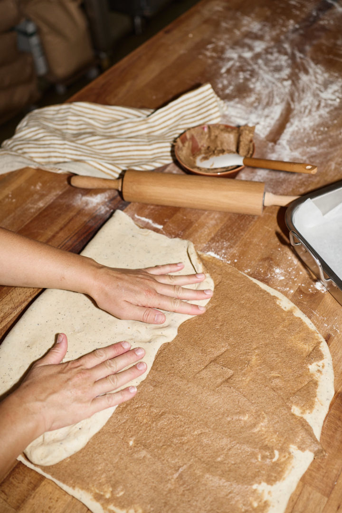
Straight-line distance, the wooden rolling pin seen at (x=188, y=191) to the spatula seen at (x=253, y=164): 5.1 inches.
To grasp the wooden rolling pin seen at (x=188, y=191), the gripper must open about 2.2 inches.
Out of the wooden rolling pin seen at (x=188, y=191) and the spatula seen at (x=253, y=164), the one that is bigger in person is the wooden rolling pin.
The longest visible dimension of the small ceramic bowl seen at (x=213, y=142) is 5.9 inches.
